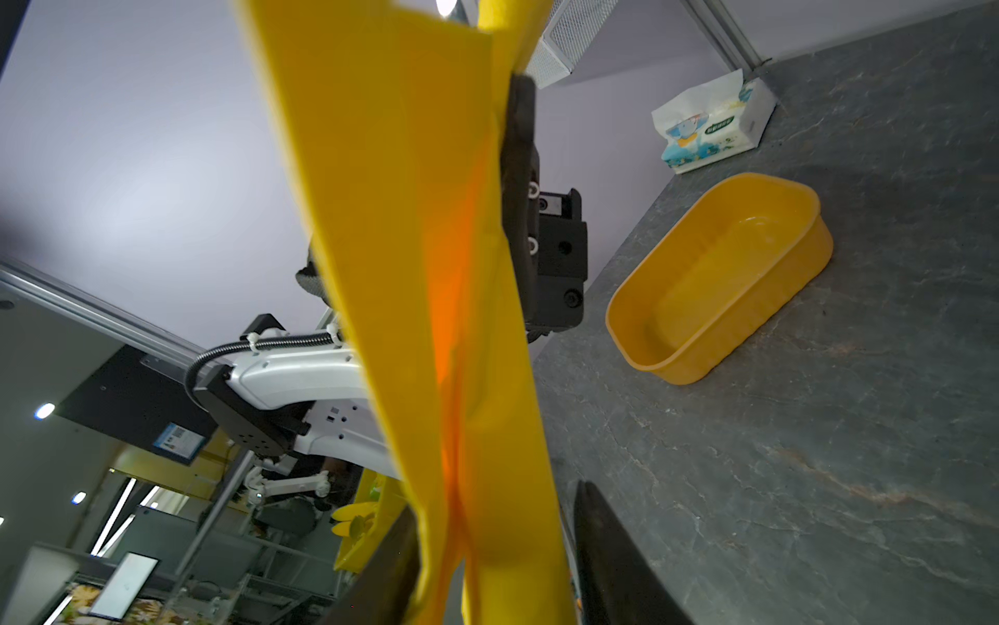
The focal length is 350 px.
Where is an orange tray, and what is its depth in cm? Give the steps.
Pixel: (747, 246)
Endpoints: (675, 225), (763, 323)
Apparent size = √((763 − 675)² + (323 − 225)²) = 132 px
Actual size ≈ 16.4 cm
Distance = focal length × actual size / apparent size = 350 × 16.4 / 132 = 43.5 cm
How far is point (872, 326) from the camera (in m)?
0.303
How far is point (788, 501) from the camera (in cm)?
29.0
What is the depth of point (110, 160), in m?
0.552
